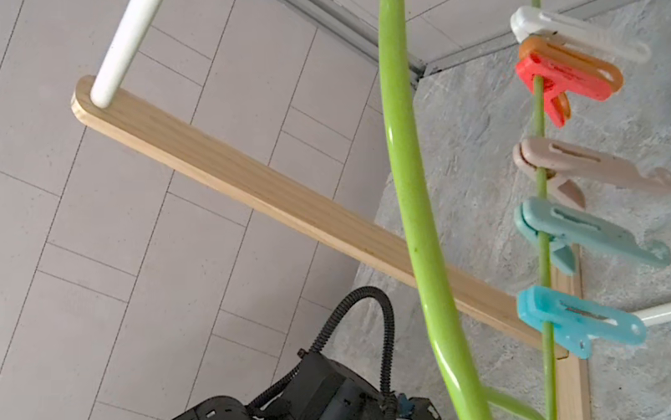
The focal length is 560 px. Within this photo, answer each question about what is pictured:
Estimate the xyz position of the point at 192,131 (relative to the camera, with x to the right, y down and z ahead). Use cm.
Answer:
(-9.5, -4.5, 36.1)

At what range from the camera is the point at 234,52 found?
0.85 m

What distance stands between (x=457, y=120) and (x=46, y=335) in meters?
0.63

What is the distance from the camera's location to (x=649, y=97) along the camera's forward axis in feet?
1.95

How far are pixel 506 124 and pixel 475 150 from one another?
48mm

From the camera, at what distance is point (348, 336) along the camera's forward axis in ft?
2.71

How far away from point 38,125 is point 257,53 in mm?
331

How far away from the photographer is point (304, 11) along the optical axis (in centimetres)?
89.5

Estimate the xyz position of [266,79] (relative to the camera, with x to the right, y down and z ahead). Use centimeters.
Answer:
(-11.2, -17.9, 87.1)

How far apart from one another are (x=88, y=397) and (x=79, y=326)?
9.7 centimetres

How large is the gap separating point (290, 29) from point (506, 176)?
0.40m

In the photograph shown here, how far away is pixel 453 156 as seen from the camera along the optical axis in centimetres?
79.9

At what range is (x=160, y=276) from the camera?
78.8 cm

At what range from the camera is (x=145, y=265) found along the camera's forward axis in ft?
2.55

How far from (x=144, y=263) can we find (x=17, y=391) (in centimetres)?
23.7

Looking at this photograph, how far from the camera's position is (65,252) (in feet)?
2.38

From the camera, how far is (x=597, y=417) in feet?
1.64

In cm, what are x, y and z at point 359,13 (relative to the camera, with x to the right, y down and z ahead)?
(2.7, -27.2, 91.4)
